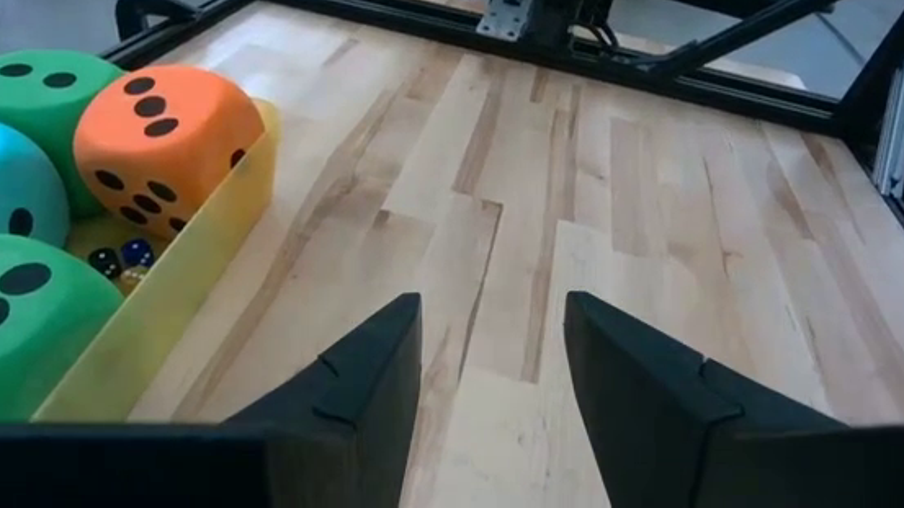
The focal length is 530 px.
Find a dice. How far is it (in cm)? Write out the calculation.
Location: (170, 126)
Edge pixels: (104, 204), (213, 74)
Size in the image = √((213 - 104)² + (204 - 74)²) = 170 px
Real size ≈ 10.0 cm
Depth = focal length · real size / size in the image = 530 · 10.0 / 170 = 31.2 cm
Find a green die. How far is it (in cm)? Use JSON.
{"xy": [17, 303], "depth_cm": 19.8}
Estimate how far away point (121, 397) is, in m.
0.240
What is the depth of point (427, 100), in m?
0.530
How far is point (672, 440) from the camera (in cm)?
6.6
